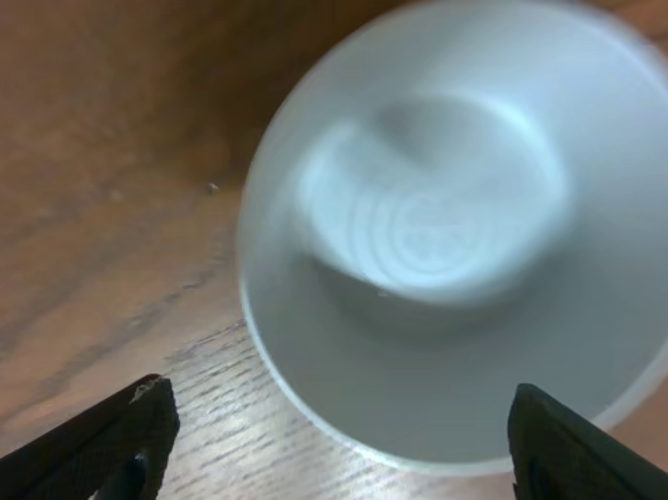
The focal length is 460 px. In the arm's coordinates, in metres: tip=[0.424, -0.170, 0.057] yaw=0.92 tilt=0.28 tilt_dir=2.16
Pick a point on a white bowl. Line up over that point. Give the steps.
White bowl: pixel (478, 236)
Going straight down, the gripper lands at: (321, 335)
Gap right in the picture ≈ 0.053 m
Gap up in the picture ≈ 0.031 m
Picture right, in the arm's axes = (cos(yaw), sin(yaw)) = (cos(0.92), sin(0.92)) = (0.606, 0.796)
Picture up, in the arm's axes = (-sin(yaw), cos(yaw)) = (-0.796, 0.606)
Move = gap right × picture right + gap up × picture up = 0.053 × (0.606, 0.796) + 0.031 × (-0.796, 0.606) = (0.007, 0.061) m
Target = tip + move = (0.424, -0.170) + (0.007, 0.061) = (0.431, -0.109) m
Length of the move = √(0.007² + 0.061²) = 0.061 m
Lined up already (within 0.02 m)? 0.061 ≥ 0.02, so no
